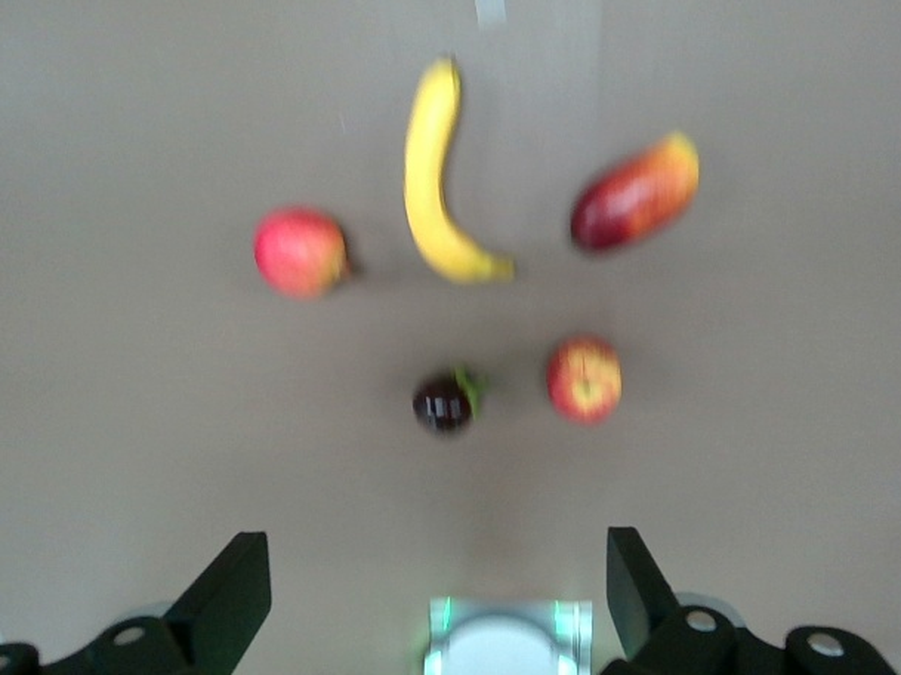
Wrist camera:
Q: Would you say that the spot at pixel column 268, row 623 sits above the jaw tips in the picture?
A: no
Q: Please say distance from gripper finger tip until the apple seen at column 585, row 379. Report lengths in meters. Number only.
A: 0.361
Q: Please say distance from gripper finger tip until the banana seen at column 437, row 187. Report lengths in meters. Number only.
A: 0.382
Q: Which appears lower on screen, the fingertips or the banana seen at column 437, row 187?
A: the fingertips
